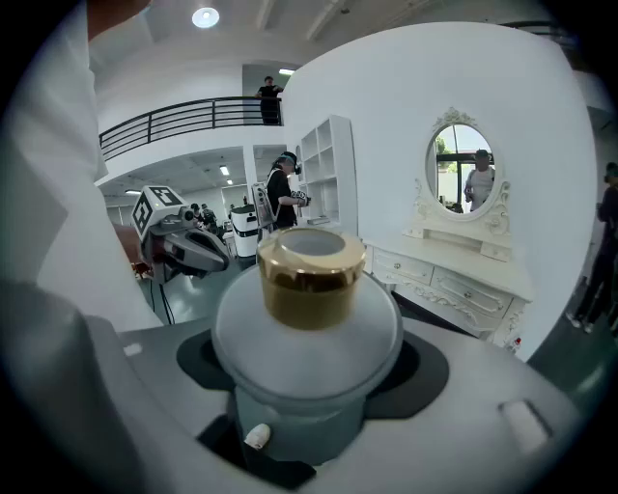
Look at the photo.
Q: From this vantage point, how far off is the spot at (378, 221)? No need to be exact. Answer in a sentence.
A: Seen from the camera, the spot at (378, 221) lies at a depth of 1.5m.
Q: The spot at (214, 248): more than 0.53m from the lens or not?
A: No.
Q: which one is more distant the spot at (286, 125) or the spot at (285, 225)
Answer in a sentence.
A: From the camera's viewpoint, the farther of the spot at (286, 125) and the spot at (285, 225) is the spot at (286, 125).
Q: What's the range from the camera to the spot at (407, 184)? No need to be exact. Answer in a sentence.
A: From the look of it, the spot at (407, 184) is 1.1m from the camera.
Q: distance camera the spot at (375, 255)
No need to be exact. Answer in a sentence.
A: Seen from the camera, the spot at (375, 255) lies at a depth of 1.1m.
